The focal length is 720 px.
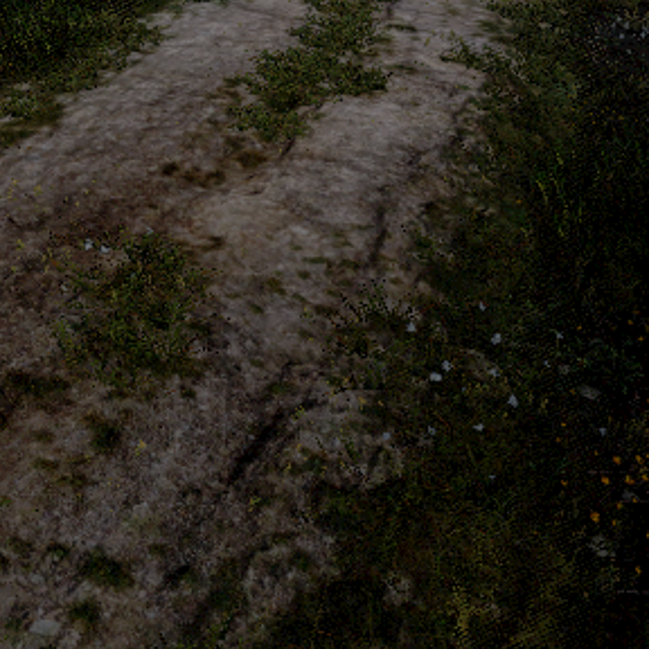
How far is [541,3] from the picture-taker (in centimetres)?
834

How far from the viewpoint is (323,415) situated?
380 centimetres

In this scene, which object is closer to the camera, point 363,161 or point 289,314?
point 289,314

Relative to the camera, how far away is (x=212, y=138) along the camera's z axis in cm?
559

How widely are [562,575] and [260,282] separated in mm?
2308

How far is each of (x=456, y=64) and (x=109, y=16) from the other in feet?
11.3

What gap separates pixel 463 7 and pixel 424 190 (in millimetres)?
4223

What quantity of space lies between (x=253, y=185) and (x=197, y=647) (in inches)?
119

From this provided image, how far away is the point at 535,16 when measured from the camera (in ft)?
24.8

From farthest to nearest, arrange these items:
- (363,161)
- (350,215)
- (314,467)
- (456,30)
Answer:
(456,30), (363,161), (350,215), (314,467)

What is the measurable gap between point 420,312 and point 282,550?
1.54 metres

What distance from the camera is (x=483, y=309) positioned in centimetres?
440

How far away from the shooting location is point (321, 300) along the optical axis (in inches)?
173

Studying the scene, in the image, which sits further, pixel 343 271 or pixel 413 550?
pixel 343 271

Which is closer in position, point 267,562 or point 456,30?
point 267,562

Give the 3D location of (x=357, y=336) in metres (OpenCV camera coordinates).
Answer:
(0.19, 0.05, 3.93)

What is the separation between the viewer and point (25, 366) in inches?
160

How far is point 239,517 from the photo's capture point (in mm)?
3416

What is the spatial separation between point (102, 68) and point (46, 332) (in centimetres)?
312

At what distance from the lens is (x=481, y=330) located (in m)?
4.32

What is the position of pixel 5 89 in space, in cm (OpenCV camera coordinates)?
(-254, -194, 619)

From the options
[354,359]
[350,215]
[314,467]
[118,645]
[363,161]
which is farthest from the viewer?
[363,161]

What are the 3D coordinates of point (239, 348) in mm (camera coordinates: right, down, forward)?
(-423, 98, 4136)
